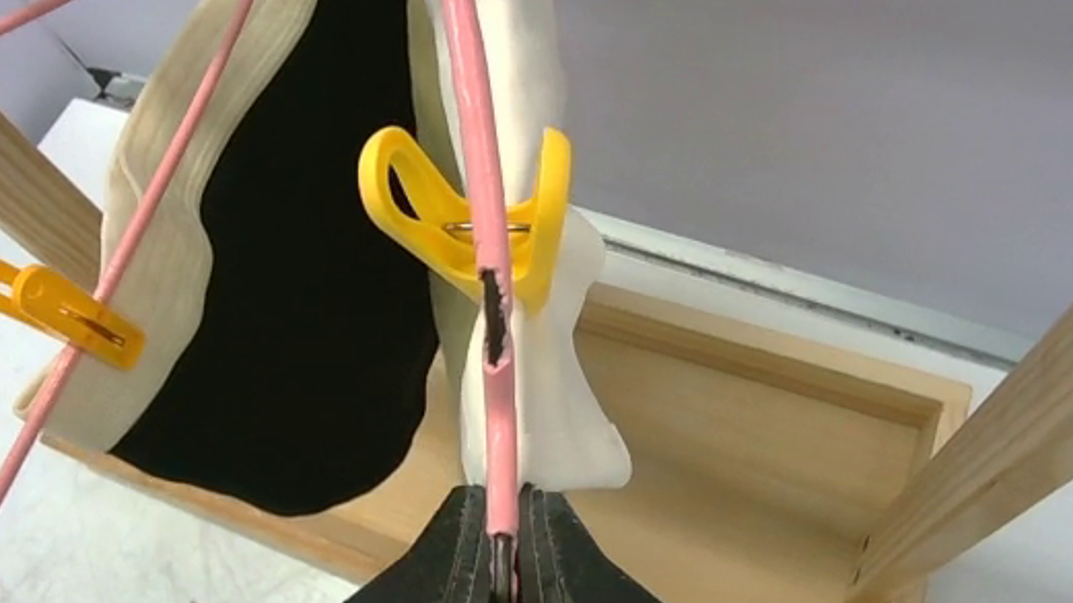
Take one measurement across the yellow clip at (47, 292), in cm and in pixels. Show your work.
Physical size ≈ 1.5 cm
Endpoints: (33, 326), (57, 273)
Apparent size = √((57 − 33)² + (326 − 273)²) = 58 px
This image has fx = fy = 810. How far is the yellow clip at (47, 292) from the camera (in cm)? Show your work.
Depth = focal length × physical size / apparent size = 810 × 1.5 / 58 = 20.9 cm
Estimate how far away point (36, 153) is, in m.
0.46
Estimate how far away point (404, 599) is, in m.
0.09
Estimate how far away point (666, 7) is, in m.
0.45
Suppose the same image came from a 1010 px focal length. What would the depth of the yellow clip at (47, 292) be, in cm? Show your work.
Depth = focal length × physical size / apparent size = 1010 × 1.5 / 58 = 26.1 cm
